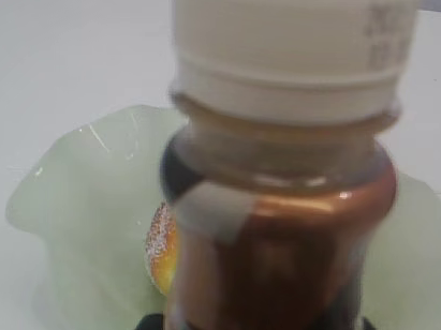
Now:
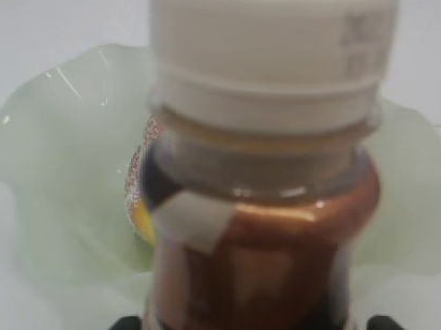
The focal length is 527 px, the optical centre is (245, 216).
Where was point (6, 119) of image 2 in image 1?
[40, 170]
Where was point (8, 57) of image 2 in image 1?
[38, 107]
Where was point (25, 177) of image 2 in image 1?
[54, 227]
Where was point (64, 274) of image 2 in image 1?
[84, 323]
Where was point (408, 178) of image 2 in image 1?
[416, 246]
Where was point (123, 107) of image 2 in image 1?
[148, 163]
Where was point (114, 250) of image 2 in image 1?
[131, 300]
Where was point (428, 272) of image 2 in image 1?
out of view
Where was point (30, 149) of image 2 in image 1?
[61, 201]
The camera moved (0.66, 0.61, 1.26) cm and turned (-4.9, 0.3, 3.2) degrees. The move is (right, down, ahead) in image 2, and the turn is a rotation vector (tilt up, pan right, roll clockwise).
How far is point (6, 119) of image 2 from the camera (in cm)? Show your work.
Same point in image 1: (40, 170)
Lens distortion: small
Without the rotation = (40, 170) rotated by (4.9, -0.3, -3.2) degrees = (31, 136)
Parallax in x = 31 − 6 = 25 px
Pixels from centre = 31 − 245 = -214 px
Depth = (focal length × move right − pixels from centre × move ahead) ÷ parallax = (527 × 0.66 − (-214) × 1.26) ÷ 25 = (347.82 − (-269.64)) ÷ 25 = 617.46 ÷ 25 = 24.7 cm
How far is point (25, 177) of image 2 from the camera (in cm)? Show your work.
Same point in image 1: (54, 227)
Lens distortion: small
Without the rotation = (54, 227) rotated by (4.9, -0.3, -3.2) degrees = (50, 193)
Parallax in x = 50 − 25 = 25 px
Pixels from centre = 50 − 245 = -195 px
Depth = (focal length × move right − pixels from centre × move ahead) ÷ parallax = (527 × 0.66 − (-195) × 1.26) ÷ 25 = (347.82 − (-245.7)) ÷ 25 = 593.52 ÷ 25 = 23.7 cm
